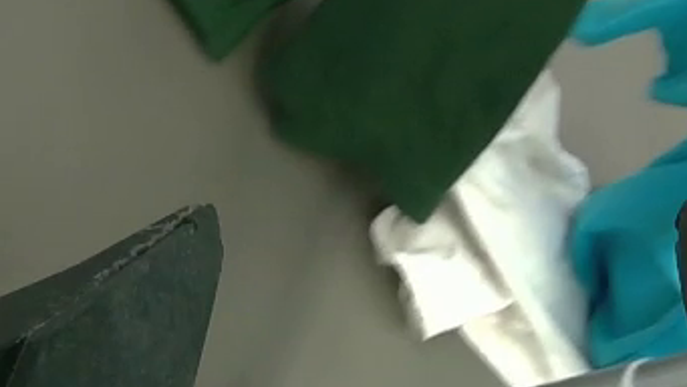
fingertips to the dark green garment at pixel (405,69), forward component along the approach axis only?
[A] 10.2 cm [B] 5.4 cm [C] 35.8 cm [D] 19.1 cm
D
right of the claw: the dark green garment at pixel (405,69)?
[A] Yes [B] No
B
